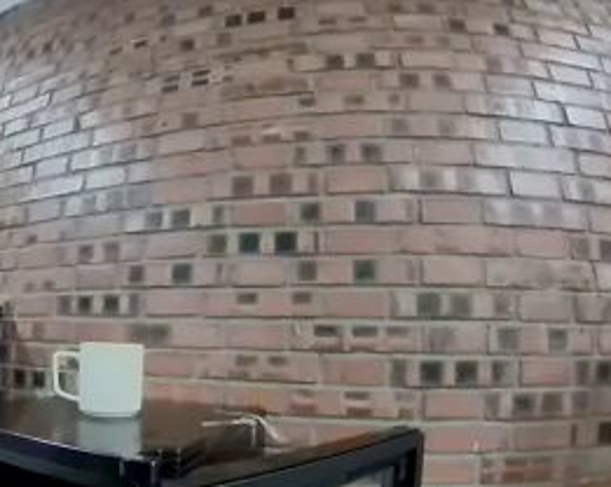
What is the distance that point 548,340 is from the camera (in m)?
0.603

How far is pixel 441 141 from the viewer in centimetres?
72.9

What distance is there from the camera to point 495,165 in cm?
70.8

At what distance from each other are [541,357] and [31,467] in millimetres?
795

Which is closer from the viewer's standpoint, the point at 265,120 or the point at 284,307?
the point at 284,307

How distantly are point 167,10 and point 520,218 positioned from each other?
3.372 ft

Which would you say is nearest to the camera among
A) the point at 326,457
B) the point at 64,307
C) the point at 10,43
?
the point at 326,457

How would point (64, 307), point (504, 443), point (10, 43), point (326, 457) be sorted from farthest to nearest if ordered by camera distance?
point (10, 43)
point (64, 307)
point (504, 443)
point (326, 457)

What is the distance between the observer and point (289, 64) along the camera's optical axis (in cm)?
81.1

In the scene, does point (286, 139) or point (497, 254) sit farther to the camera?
point (286, 139)

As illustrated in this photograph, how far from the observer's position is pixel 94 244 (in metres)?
0.721

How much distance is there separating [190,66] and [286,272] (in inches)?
22.78

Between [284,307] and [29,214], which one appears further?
[29,214]

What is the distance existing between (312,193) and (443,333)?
1.182 ft

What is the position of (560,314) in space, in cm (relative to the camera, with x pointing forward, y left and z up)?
(61.5, -49.2, -11.3)

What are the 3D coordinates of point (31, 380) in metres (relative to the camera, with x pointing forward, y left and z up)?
(0.638, 0.645, -0.300)

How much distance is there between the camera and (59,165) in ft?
2.621

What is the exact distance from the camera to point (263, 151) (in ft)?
2.456

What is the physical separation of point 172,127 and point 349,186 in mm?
425

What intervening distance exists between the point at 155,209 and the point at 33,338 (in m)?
0.434

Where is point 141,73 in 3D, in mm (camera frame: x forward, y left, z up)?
(852, 404, 459)

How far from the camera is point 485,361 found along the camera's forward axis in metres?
0.600

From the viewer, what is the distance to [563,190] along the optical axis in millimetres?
686
